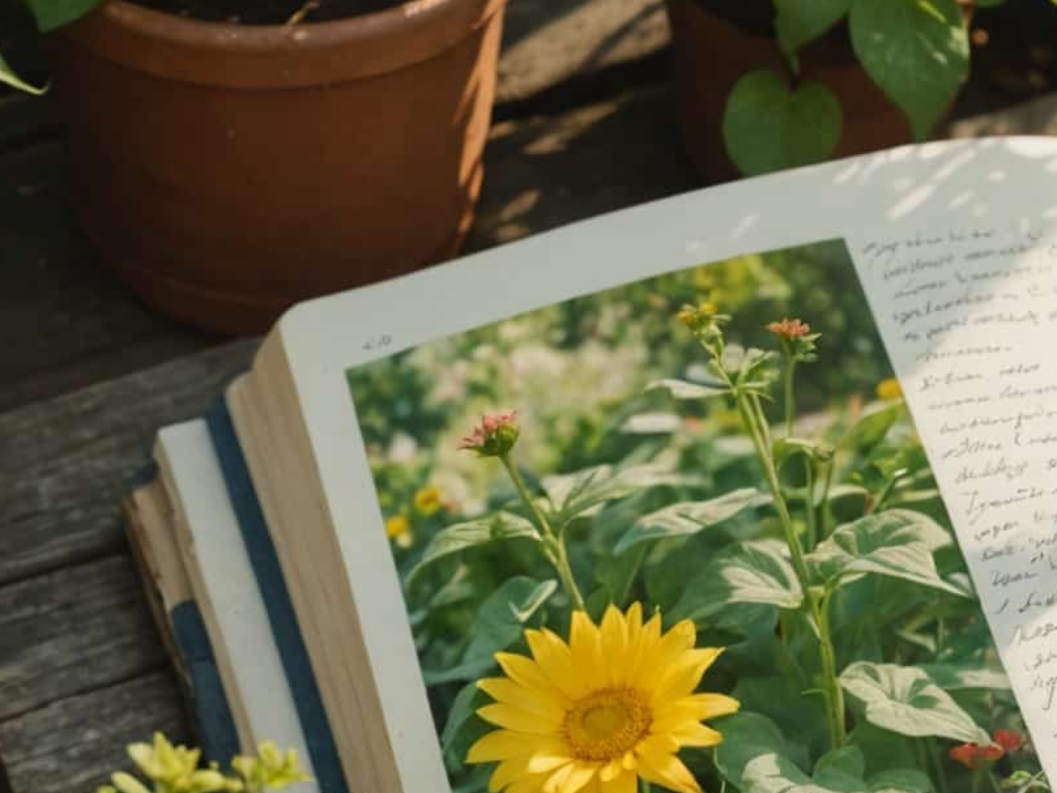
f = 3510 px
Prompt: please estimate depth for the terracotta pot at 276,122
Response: 37.3 inches.

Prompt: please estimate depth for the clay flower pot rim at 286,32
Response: 36.5 inches.

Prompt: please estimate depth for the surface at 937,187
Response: 36.0 inches.

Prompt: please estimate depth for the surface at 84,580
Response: 37.1 inches.

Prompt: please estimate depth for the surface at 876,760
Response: 33.1 inches.

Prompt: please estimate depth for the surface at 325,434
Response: 34.0 inches.

